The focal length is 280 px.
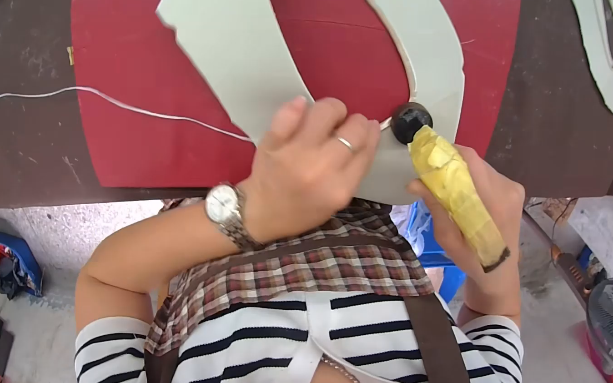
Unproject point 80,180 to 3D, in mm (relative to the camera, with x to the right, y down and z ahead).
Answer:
(-255, -18, 242)

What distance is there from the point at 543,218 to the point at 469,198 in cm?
175.4

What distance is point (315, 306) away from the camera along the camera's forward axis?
19.0 cm

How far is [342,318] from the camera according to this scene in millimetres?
188

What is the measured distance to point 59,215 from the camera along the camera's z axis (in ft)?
3.262

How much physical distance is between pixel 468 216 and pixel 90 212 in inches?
55.78

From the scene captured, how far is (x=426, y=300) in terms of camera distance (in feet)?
0.648

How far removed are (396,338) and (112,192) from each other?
1.025 ft

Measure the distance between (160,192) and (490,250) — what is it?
0.953ft

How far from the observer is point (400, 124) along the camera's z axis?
0.214 m

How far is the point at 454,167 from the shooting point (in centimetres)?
15.1

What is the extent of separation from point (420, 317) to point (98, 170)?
326mm

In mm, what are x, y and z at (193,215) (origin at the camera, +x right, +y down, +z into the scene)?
(-102, 20, 238)

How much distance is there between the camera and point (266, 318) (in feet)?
0.556

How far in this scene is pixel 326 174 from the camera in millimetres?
179

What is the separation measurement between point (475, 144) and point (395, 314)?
183mm

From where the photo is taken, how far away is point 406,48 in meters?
0.192

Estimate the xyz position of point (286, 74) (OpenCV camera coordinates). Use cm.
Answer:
(-1.3, -7.7, 17.3)
